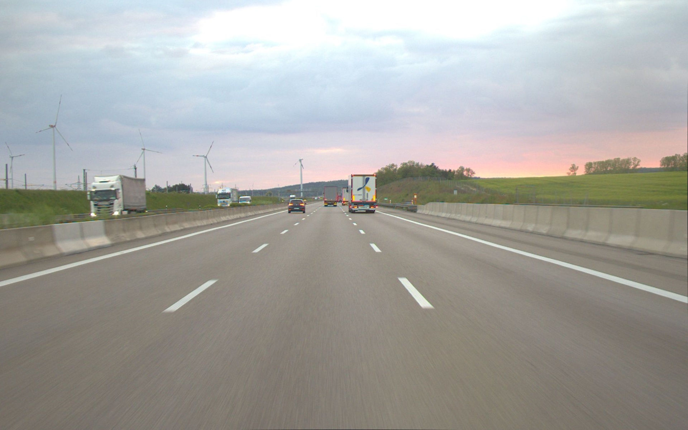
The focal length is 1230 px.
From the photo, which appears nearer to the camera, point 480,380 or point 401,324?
point 480,380

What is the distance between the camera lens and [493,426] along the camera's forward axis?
8336mm

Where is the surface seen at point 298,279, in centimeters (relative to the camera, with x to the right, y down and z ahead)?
(-82, 130, 2338)

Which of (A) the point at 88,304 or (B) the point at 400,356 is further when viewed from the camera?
(A) the point at 88,304

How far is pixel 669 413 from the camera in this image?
8.88 meters

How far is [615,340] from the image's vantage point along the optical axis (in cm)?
1339

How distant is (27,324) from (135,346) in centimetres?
280

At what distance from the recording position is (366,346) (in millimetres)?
12788

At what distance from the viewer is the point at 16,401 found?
9397mm

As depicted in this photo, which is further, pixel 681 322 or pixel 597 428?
pixel 681 322

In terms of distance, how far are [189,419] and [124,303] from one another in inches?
384

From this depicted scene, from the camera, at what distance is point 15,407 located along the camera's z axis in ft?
29.7

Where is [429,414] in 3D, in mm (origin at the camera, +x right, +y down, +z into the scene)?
(632, 1452, 8798)

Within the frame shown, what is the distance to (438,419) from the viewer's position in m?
8.71

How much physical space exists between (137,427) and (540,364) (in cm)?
439

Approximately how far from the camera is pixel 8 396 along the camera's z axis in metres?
9.61

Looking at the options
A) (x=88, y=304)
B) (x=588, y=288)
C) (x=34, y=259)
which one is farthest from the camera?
(x=34, y=259)

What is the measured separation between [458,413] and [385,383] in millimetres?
1639

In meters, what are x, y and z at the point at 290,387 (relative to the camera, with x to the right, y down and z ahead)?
(-0.42, 1.43, 10.00)

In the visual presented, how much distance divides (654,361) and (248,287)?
10.5 metres

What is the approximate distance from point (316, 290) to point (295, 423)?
11703 mm

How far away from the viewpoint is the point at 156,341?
1333 cm

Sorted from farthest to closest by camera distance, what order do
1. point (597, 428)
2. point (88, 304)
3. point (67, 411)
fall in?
point (88, 304)
point (67, 411)
point (597, 428)
